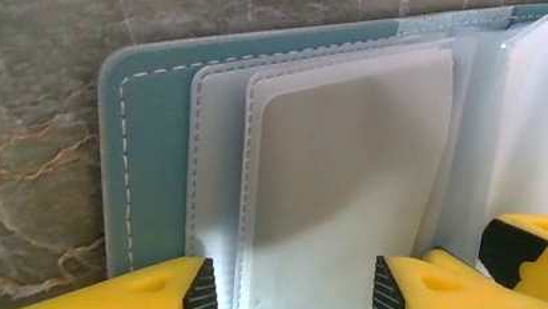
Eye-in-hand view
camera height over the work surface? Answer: roughly 7.7 cm
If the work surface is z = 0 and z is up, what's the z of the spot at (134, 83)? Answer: roughly 0.0 cm
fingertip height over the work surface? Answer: roughly 1.6 cm
